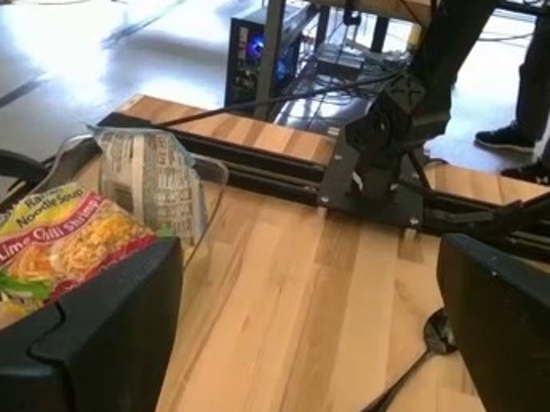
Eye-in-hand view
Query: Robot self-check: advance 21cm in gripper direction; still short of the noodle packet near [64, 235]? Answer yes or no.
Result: Yes
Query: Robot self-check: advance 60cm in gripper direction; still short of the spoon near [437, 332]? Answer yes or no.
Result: No
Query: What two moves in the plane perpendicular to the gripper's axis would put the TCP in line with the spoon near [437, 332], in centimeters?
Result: Right by 14cm / down by 25cm
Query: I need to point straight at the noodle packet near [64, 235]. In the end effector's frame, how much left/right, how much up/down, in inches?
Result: Left by 7in / down by 5in
